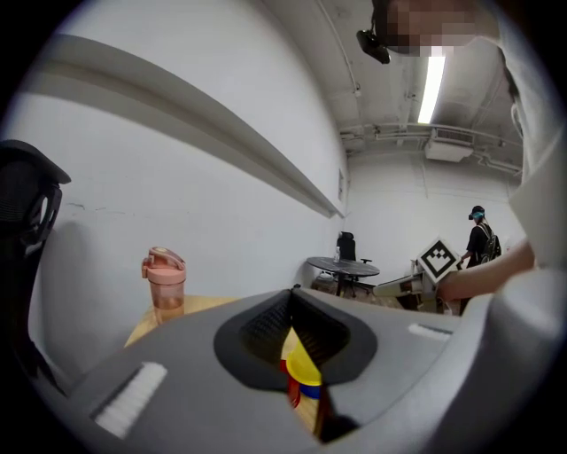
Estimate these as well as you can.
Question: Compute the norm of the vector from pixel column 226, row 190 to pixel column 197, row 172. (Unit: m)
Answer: 0.175 m

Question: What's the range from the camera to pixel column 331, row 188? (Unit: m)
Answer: 1.761 m

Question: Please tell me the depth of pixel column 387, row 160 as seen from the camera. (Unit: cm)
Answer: 236.3 cm

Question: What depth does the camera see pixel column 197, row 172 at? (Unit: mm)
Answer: 517 mm

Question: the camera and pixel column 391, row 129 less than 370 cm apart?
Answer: yes

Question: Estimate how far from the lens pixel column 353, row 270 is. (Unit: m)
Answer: 1.118 m

